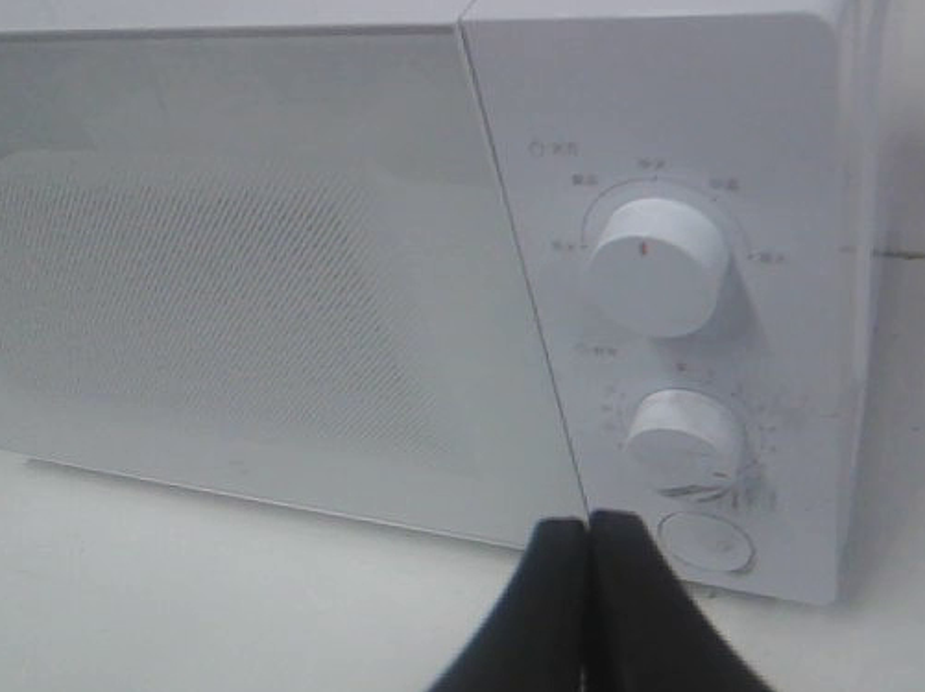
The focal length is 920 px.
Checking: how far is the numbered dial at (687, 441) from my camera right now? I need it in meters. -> 0.285 meters.
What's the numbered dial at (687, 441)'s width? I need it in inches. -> 1.4 inches.
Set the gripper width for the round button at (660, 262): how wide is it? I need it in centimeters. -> 3.5 centimeters.
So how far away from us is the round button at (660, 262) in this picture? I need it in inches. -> 9.5 inches.
